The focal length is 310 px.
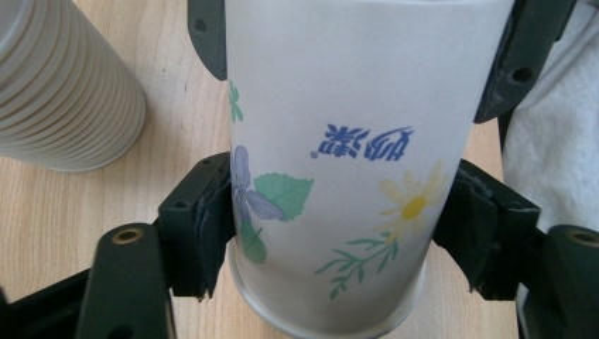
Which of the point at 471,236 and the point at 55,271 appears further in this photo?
the point at 55,271

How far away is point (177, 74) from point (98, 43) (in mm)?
58

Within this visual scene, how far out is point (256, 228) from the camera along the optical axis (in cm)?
7.6

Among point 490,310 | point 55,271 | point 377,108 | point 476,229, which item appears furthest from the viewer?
point 490,310

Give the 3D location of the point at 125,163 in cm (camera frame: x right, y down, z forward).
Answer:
(-10.0, -0.4, 17.4)

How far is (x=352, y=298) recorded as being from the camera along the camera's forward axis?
0.256 ft

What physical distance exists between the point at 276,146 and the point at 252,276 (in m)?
0.045

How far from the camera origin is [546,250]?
0.198ft

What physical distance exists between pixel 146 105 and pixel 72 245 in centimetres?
8.7

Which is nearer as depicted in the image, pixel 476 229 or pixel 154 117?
pixel 476 229

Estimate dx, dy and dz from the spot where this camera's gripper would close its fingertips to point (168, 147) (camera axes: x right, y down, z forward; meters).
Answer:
(-0.086, -0.015, 0.067)

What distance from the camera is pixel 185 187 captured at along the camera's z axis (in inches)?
3.02

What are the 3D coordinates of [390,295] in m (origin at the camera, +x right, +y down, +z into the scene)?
(0.025, 0.034, 0.083)

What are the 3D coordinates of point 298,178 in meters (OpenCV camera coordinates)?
(0.000, 0.002, 0.062)

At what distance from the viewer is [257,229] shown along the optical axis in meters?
0.075

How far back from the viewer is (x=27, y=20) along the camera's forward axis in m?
0.090

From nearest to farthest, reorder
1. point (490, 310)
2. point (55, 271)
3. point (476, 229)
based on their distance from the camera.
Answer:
point (476, 229) < point (55, 271) < point (490, 310)

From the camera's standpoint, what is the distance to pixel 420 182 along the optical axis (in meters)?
0.063

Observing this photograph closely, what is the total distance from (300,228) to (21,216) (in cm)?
17.7

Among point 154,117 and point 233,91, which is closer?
point 233,91

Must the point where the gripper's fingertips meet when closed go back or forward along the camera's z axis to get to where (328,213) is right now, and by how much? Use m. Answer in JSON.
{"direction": "back", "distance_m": 0.048}

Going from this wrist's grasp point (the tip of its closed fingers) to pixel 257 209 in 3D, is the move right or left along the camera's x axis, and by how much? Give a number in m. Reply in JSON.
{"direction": "left", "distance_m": 0.020}

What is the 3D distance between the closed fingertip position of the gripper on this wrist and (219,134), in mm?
95

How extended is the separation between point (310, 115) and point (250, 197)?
0.026 metres

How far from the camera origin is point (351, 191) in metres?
0.061

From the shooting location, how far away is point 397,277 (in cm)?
7.9

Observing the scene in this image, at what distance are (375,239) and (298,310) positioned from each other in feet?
0.104
